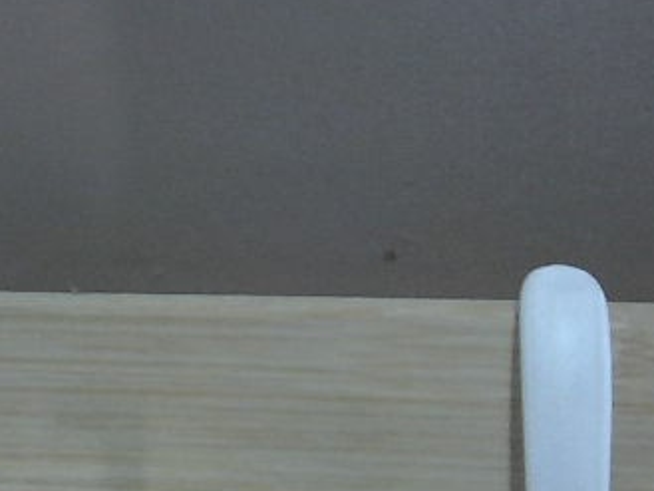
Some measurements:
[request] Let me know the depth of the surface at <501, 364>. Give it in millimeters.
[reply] roughly 191 millimeters
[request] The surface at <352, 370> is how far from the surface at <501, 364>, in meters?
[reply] roughly 0.031 meters
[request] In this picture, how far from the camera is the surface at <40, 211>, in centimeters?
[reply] roughly 22.0 centimeters
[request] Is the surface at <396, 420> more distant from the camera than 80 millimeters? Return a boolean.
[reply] true
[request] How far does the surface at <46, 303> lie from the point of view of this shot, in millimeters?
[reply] roughly 202 millimeters
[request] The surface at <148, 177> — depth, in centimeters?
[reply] roughly 21.7 centimeters
